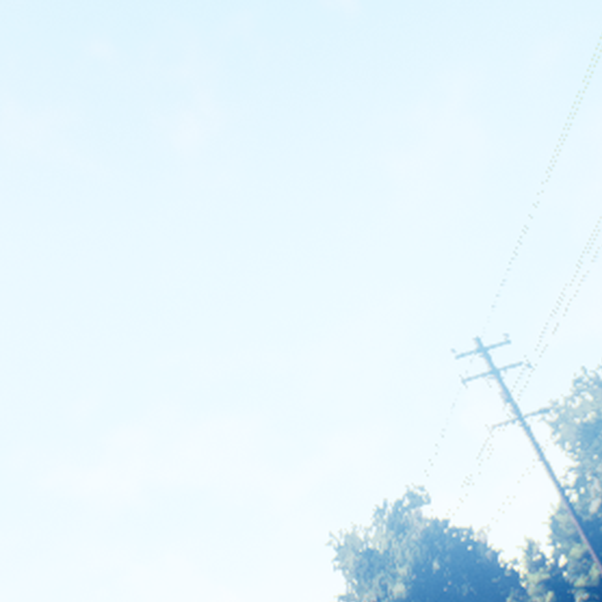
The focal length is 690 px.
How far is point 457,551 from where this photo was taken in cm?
6594

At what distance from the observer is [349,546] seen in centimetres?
7229

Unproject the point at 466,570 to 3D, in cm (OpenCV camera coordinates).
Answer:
(1626, 2601, 6447)

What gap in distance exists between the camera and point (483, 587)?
7168cm

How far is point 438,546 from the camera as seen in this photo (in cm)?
7019

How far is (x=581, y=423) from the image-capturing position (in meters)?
72.9

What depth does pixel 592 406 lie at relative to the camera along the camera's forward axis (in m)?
64.8

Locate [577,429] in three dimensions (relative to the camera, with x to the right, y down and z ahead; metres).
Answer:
(31.33, 14.62, 74.32)

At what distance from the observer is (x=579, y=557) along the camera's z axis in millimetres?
50537

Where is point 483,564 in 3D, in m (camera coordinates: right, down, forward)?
(18.97, 26.89, 68.11)

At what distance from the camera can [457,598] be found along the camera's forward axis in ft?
218

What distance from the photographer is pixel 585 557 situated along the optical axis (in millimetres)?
49976
